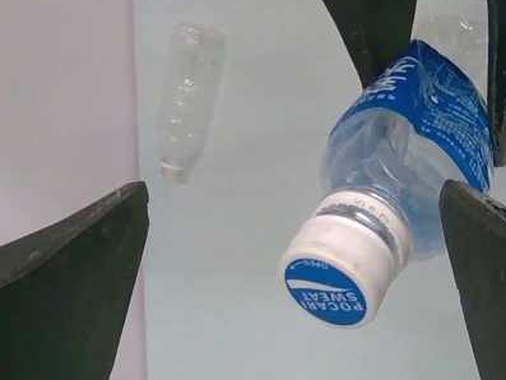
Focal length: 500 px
[request] Is the white cap @ column 342, row 260 neither left of the centre nor in the exact middle of the photo?
[reply] yes
[request] If the white cap @ column 342, row 260 were pushed sideways toward the image's middle, would it go right or left?
[reply] left
